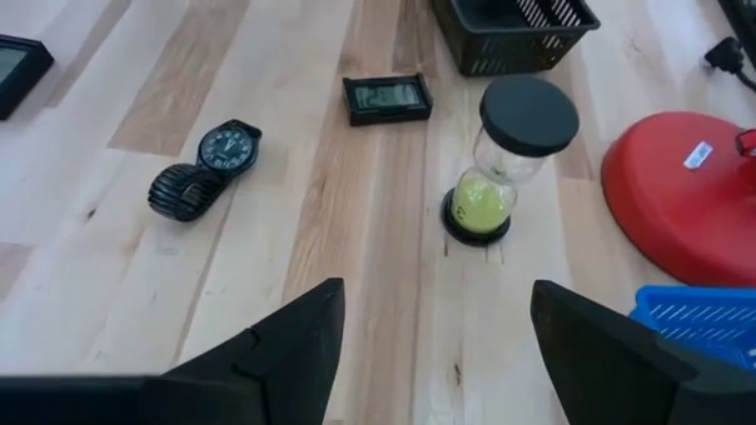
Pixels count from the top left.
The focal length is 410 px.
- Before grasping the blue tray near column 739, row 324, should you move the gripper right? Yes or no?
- yes
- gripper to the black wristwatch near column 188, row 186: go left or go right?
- left
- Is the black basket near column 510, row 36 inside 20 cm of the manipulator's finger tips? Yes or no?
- no
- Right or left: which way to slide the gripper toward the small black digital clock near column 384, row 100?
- left
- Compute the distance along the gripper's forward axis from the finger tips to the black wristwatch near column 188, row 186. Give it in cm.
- 13.1 cm
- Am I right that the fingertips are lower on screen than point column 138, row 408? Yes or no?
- no
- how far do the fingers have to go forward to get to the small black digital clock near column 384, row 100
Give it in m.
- 0.218 m
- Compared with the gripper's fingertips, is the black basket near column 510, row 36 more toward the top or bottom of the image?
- top
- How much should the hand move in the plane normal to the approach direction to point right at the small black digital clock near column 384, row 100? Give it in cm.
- left by 2.3 cm, up by 3.7 cm
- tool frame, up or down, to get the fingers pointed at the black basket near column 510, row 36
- up
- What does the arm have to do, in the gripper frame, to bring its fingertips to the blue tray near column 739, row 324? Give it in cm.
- right by 17.5 cm, down by 7.3 cm, forward by 9.4 cm
